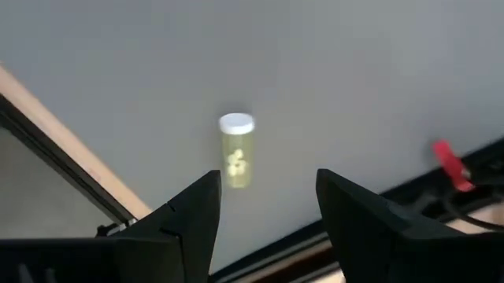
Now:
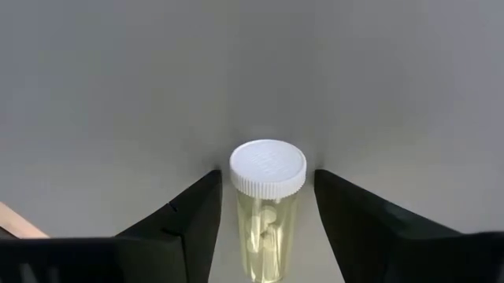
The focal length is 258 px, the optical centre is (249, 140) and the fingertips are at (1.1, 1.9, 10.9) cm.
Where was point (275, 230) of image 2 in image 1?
[242, 163]
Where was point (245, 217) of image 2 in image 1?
[226, 154]
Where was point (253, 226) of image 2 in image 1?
[231, 160]
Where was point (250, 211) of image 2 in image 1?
[229, 151]
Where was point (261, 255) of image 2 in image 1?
[236, 176]
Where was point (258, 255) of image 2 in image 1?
[235, 177]
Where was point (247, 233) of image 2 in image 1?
[228, 163]
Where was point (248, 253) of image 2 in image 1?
[229, 175]
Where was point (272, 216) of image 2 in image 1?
[240, 154]
